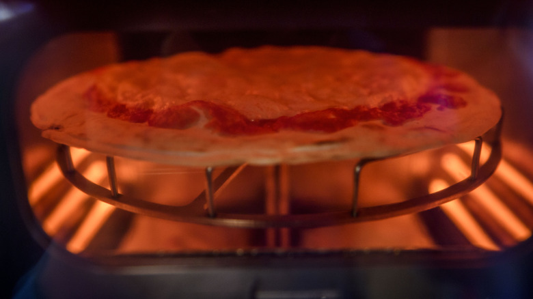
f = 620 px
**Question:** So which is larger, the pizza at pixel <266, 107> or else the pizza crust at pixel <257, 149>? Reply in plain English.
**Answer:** Setting the pizza at pixel <266, 107> against the pizza crust at pixel <257, 149>, the bigger one is the pizza.

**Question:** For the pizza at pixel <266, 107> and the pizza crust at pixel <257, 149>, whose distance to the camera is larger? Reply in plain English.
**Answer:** Of the two, the pizza at pixel <266, 107> and the pizza crust at pixel <257, 149>, the farther is the pizza.

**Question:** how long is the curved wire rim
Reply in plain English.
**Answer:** The longest measurement of the curved wire rim is around 202 millimetres.

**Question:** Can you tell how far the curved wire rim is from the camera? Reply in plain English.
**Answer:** The estimated depth of the curved wire rim from the camera is 291 millimetres.

